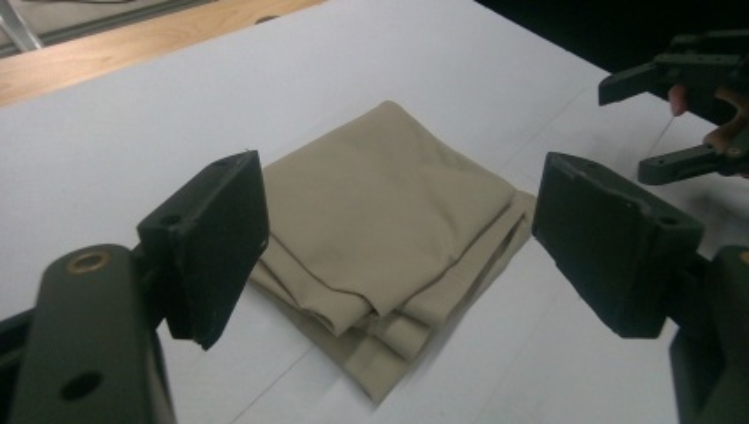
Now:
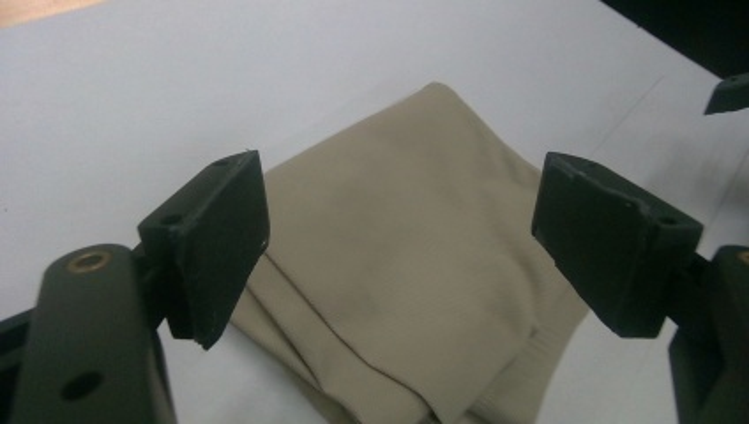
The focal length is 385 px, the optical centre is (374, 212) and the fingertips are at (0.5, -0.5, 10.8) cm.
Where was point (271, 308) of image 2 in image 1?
[267, 262]
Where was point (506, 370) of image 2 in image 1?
[429, 286]
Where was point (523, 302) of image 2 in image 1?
[446, 242]
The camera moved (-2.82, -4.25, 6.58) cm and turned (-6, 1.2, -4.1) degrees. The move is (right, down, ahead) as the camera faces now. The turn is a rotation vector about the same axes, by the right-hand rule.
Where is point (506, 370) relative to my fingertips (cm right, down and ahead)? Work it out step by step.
In image 1: (429, 286)
Lens distortion: small
With the camera's turn undone = (429, 286) rotated by (6, -1.2, 4.1) degrees = (416, 248)
Disparity in y = 248 - 370 = -122 px
Pixels from centre = 248 - 212 = 36 px
Depth = (focal length · move down - pixels from centre · move ahead) / disparity = (385 · (-4.25) - 36 · 6.58) / (-122) = (-1636.25 - 236.88) / (-122) = -1873.13 / (-122) = 15.4 cm
Right of the camera = (x - centre x) · depth / focal length = (506 - 374) · 15.4 / 385 = 5.3 cm
Down from the camera = (y - centre y) · depth / focal length = (370 - 212) · 15.4 / 385 = 6.3 cm
Offset = (right, down, depth) - fingertips = (5.3, 6.3, 15.4) - (0.5, -0.5, 10.8) = (4.8, 6.8, 4.6) cm
Would closing now pinch that exact spot? no
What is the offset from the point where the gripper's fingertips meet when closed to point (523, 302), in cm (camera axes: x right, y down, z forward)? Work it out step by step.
In image 1: (446, 242)
Lens distortion: small
With the camera's turn undone = (446, 242) rotated by (6, -1.2, 4.1) degrees = (437, 206)
Disparity in y = 206 - 302 = -96 px
Pixels from centre = 206 - 212 = -6 px
Depth = (focal length · move down - pixels from centre · move ahead) / disparity = (385 · (-4.25) - (-6) · 6.58) / (-96) = (-1636.25 - (-39.48)) / (-96) = -1596.77 / (-96) = 16.6 cm
Right of the camera = (x - centre x) · depth / focal length = (523 - 374) · 16.6 / 385 = 6.4 cm
Down from the camera = (y - centre y) · depth / focal length = (302 - 212) · 16.6 / 385 = 3.9 cm
Offset = (right, down, depth) - fingertips = (6.4, 3.9, 16.6) - (0.5, -0.5, 10.8) = (5.9, 4.4, 5.8) cm
Would closing now pinch that exact spot? no
